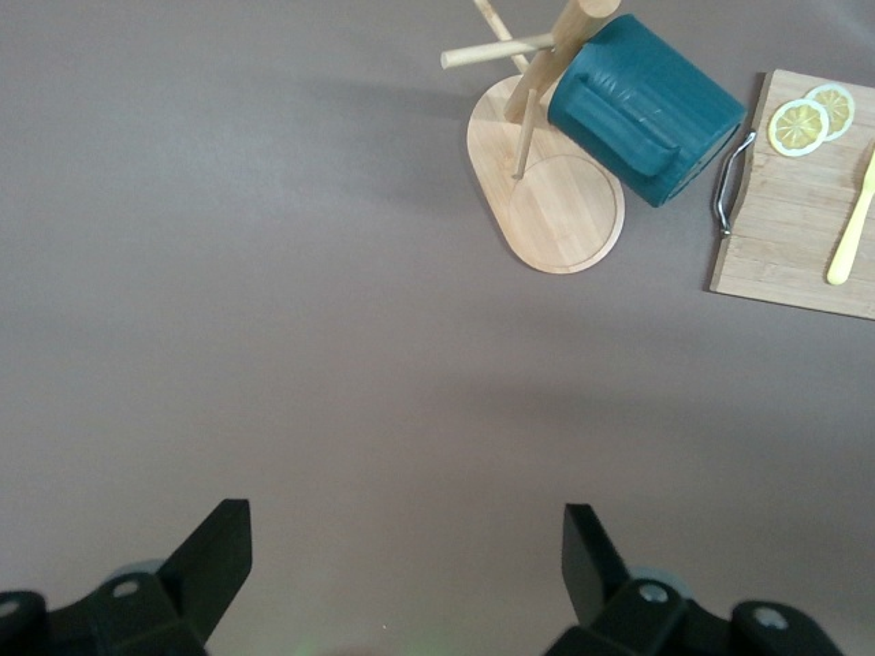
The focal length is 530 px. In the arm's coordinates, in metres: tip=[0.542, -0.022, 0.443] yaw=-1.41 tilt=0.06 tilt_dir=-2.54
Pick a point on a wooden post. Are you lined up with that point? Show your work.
Wooden post: at (579, 33)
Going straight down, the gripper lands at: (422, 331)
Gap right in the image ≈ 0.100 m
Gap up in the image ≈ 0.214 m
Image right, in the arm's axes = (cos(yaw), sin(yaw)) = (cos(-1.41), sin(-1.41)) = (0.160, -0.987)
Image up, in the arm's axes = (-sin(yaw), cos(yaw)) = (0.987, 0.160)
Move = gap right * image right + gap up * image up = 0.100 * (0.160, -0.987) + 0.214 * (0.987, 0.160) = (0.227, -0.064) m
New position = tip + move = (0.542, -0.022) + (0.227, -0.064) = (0.769, -0.086) m
Length of the move = sqrt(0.227^2 + (-0.064)^2) = 0.236 m
Lined up (within 0.02 m)? 0.236 >= 0.02, so no
